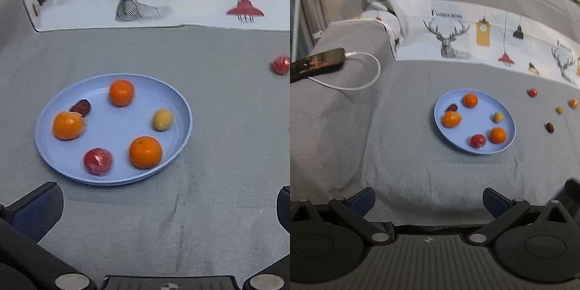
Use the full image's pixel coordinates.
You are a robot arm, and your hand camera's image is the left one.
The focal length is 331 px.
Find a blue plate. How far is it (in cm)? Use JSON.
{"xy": [112, 178], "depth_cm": 36.6}
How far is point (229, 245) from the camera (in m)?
0.303
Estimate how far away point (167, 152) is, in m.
0.388
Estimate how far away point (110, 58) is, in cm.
56.4
